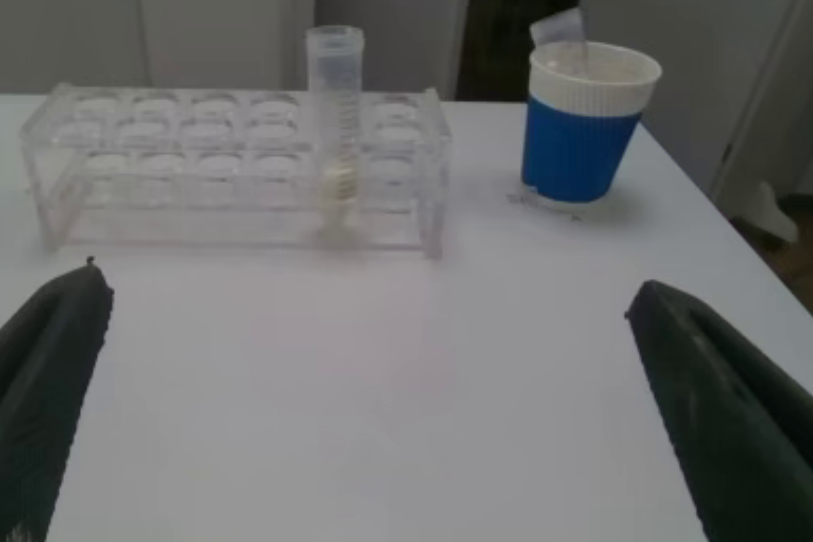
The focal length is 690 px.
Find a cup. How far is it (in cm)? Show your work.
Location: (593, 79)
Edge pixels: (583, 206), (597, 44)
Size in the image = √((597 - 583)² + (206 - 44)²) = 163 px
Physical size ≈ 10.2 cm
Distance = focal length × physical size / size in the image = 690 × 10.2 / 163 = 43.2 cm
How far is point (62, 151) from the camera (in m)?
0.405
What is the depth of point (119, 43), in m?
1.327
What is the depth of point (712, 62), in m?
1.428
